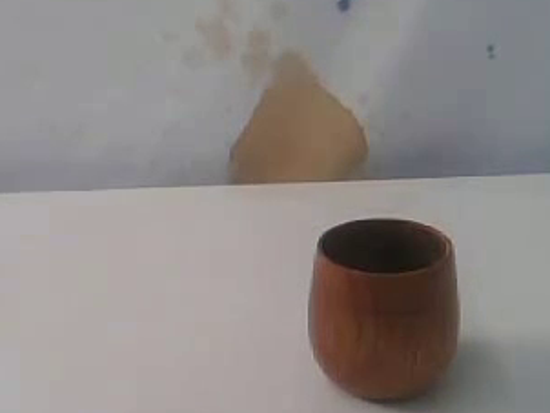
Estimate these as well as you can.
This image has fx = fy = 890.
Ignore everything else; how wide is the brown wooden cup at 381,310, in millimetres? No need to be exact. Number only. 68
